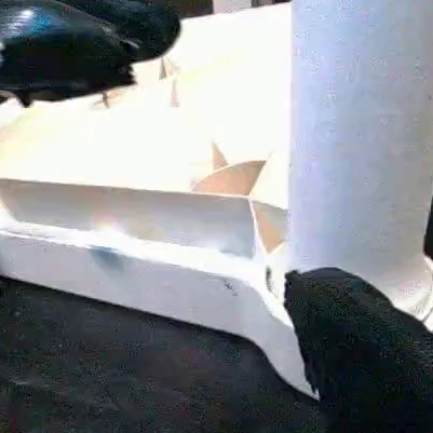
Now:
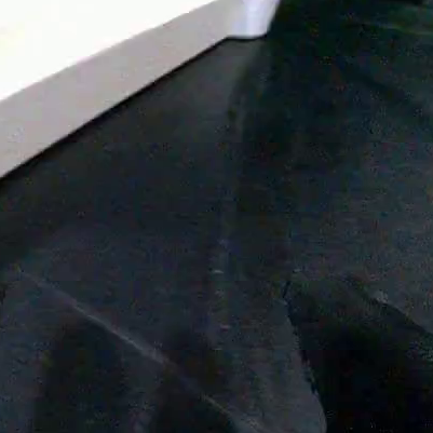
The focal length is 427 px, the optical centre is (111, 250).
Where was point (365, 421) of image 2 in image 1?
on the gripper
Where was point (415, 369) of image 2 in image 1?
on the gripper
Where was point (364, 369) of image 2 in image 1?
on the gripper
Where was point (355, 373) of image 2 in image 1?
on the gripper
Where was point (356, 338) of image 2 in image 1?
on the gripper
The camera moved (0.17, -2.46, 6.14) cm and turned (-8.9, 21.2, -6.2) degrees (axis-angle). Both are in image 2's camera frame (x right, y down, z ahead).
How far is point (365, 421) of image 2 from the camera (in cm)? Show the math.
Same point in image 1: it moves with the camera, so can't triangulate
Estimated depth: about 7.4 cm
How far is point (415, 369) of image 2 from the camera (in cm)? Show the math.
Same point in image 1: it moves with the camera, so can't triangulate
Estimated depth: about 6.7 cm
